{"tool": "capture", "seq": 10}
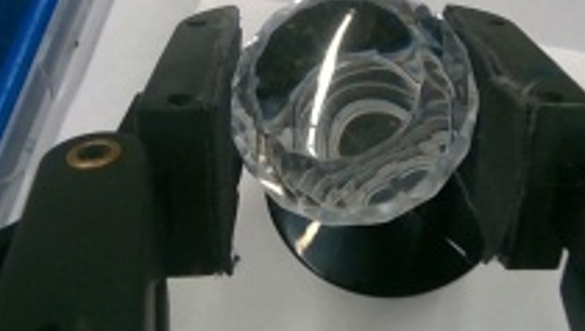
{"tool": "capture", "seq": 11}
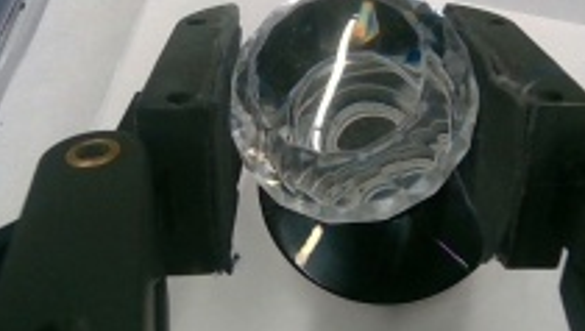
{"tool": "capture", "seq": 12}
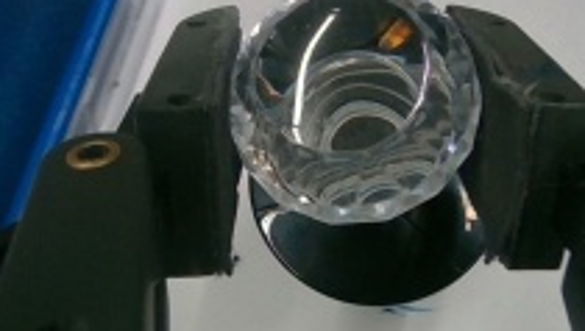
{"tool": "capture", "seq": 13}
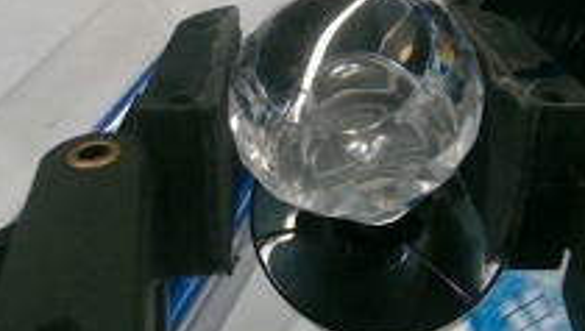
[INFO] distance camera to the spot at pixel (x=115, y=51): 32 cm
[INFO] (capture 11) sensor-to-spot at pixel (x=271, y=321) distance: 14 cm
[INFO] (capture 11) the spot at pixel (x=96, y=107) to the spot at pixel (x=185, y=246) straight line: 8 cm
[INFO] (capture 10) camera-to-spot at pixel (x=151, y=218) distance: 7 cm
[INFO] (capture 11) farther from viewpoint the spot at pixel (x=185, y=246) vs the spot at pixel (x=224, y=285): the spot at pixel (x=224, y=285)
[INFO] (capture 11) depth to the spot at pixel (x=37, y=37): 16 cm
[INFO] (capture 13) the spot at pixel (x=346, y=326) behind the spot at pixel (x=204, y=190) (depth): 3 cm
